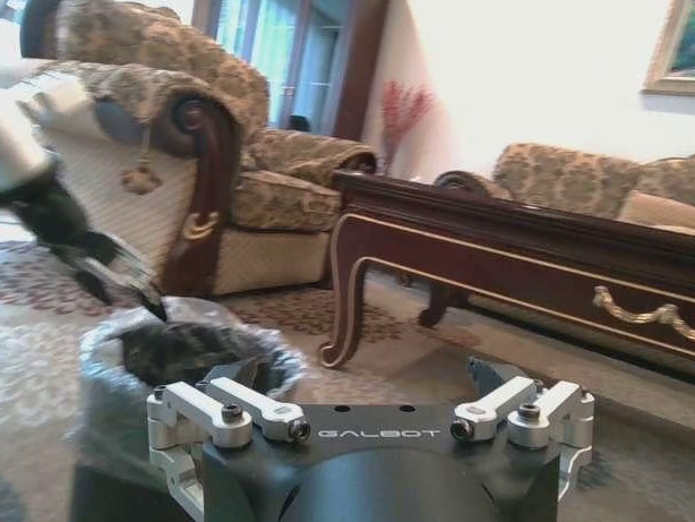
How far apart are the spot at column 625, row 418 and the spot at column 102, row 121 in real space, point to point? ~166.9 cm
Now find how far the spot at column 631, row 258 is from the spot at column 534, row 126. ~234.2 cm
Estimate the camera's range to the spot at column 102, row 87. ~112.9 cm
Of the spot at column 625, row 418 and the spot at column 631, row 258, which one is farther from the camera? the spot at column 625, row 418
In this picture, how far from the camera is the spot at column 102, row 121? ~117.7 cm
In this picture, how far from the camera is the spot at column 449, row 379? ~126.9 cm
